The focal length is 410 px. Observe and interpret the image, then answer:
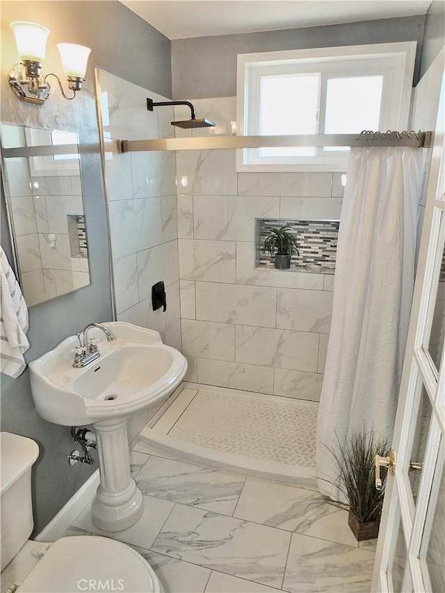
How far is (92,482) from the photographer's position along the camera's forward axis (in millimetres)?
2234

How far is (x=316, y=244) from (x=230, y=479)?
1.67 meters

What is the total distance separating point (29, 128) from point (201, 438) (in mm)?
1990

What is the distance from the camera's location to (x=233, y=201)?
2.86 m

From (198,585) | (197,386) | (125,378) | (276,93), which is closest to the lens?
(198,585)

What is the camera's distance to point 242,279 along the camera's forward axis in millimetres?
2990

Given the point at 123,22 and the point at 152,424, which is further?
the point at 152,424

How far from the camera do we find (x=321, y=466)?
7.23 feet

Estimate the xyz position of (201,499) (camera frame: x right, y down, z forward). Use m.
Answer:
(-0.11, 1.09, 2.21)

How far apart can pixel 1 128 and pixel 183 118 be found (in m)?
1.58

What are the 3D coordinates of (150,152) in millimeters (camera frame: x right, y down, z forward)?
(-450, -899, 2566)

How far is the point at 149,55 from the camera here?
2.50 metres

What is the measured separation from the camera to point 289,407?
3020mm

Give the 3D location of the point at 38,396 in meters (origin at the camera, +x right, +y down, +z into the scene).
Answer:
(-0.76, 0.41, 1.70)

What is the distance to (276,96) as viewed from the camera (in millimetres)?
2736

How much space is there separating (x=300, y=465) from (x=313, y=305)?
1.05 meters

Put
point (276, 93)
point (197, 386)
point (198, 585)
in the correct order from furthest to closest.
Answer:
point (197, 386)
point (276, 93)
point (198, 585)

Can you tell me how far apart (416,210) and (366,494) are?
130cm

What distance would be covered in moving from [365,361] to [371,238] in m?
0.59

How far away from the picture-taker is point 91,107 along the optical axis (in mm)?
2006

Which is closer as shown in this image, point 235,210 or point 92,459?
point 92,459

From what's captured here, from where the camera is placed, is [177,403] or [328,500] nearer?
[328,500]

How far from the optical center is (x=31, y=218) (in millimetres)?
1676
